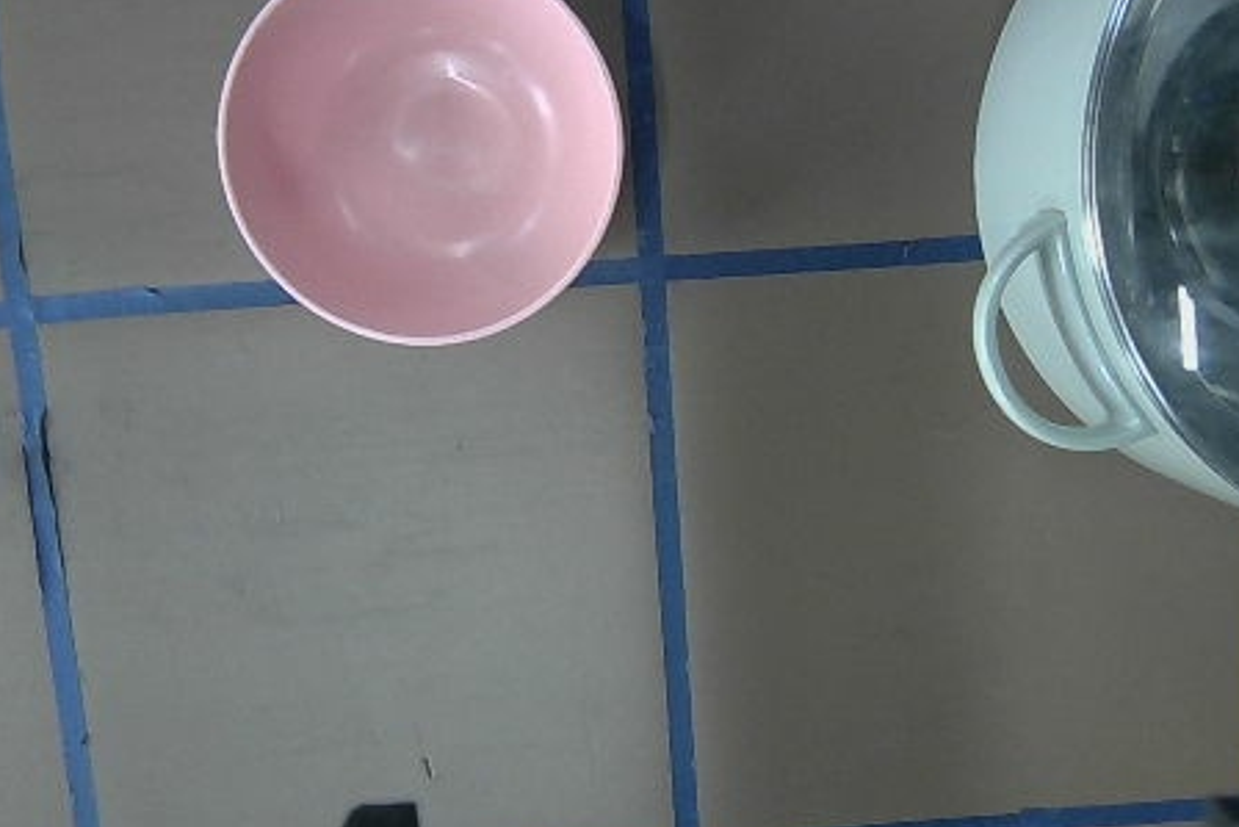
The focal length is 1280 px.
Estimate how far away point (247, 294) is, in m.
0.486
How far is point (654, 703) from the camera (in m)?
0.513
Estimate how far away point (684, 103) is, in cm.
48.2
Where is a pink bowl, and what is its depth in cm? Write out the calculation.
Pixel: (416, 112)
Edges: (219, 142), (620, 142)
Span in the image = 620 - 219 = 401 px
Actual span ≈ 13.3 cm
Distance from the camera = focal length × actual span / span in the image = 1280 × 13.3 / 401 = 42.5 cm
